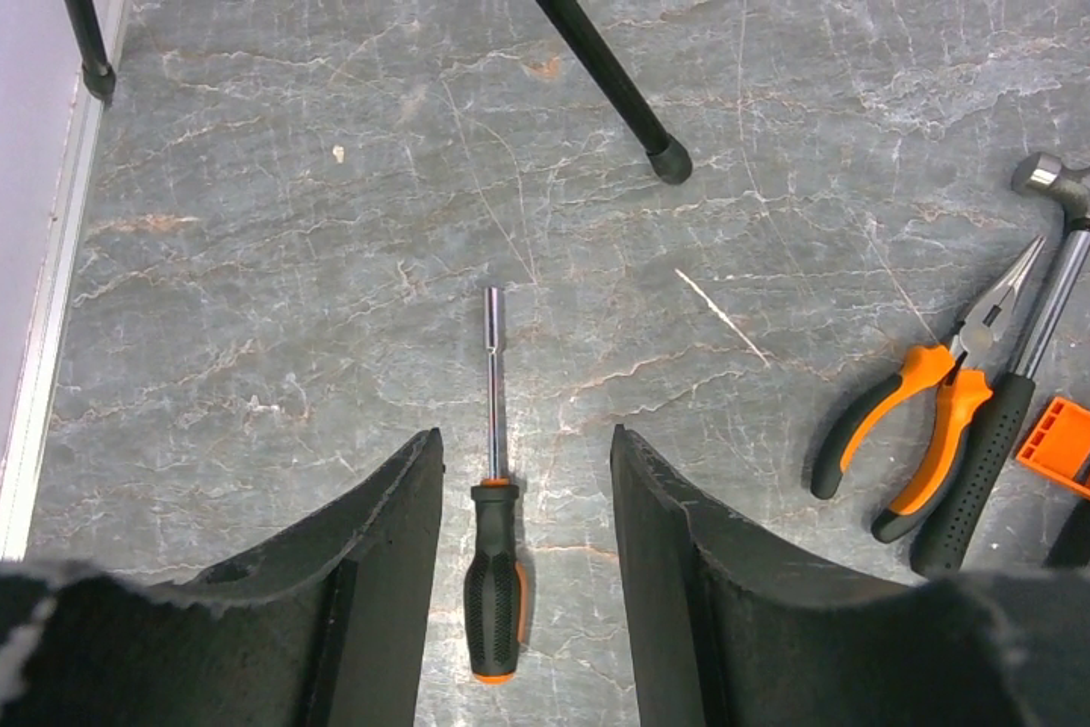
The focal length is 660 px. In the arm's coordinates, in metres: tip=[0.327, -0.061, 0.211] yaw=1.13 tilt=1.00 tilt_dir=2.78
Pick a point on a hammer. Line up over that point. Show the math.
Hammer: at (1049, 303)
Where the gripper would land: (572, 445)
Offset right in the image ≈ 0.234 m
Offset up in the image ≈ 0.068 m
Image right, in the arm's axes = (cos(yaw), sin(yaw)) = (cos(1.13), sin(1.13)) = (0.427, 0.904)
Image up, in the arm's axes = (-sin(yaw), cos(yaw)) = (-0.904, 0.427)
Move = offset right · image right + offset up · image up = 0.234 · (0.427, 0.904) + 0.068 · (-0.904, 0.427) = (0.038, 0.241) m
Goal = tip + move = (0.327, -0.061) + (0.038, 0.241) = (0.365, 0.180) m
Distance to move = √(0.038² + 0.241²) = 0.244 m
Already lined up (within 0.02 m)? 0.244 ≥ 0.02, so no
